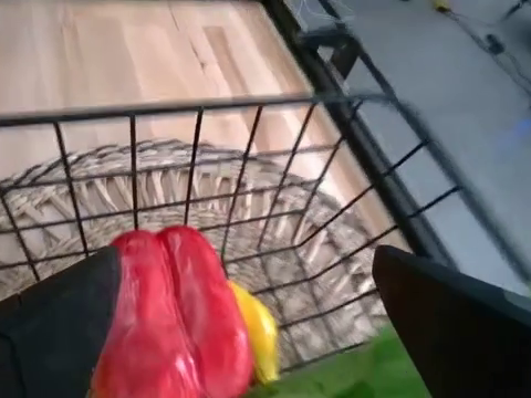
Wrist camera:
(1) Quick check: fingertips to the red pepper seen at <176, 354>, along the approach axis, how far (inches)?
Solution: 0.4
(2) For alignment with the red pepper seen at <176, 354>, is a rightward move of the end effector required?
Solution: no
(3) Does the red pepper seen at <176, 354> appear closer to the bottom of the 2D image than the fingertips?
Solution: yes
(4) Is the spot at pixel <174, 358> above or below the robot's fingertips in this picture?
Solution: below
